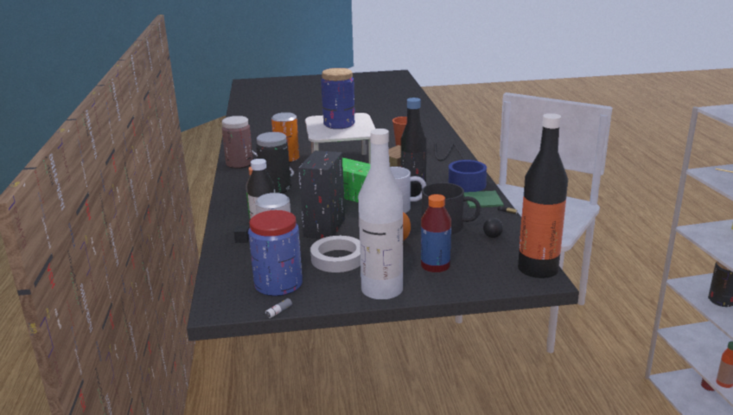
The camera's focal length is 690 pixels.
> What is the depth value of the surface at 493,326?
That's 276 cm.
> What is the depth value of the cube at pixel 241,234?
Around 143 cm.
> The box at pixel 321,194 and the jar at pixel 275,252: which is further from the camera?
The box is the farther one.
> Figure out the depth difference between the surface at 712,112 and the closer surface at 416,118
Estimated 43 cm.
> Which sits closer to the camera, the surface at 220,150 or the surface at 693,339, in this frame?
The nearer one is the surface at 220,150.
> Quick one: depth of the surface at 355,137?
It's roughly 169 cm from the lens.
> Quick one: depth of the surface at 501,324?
277 cm from the camera.
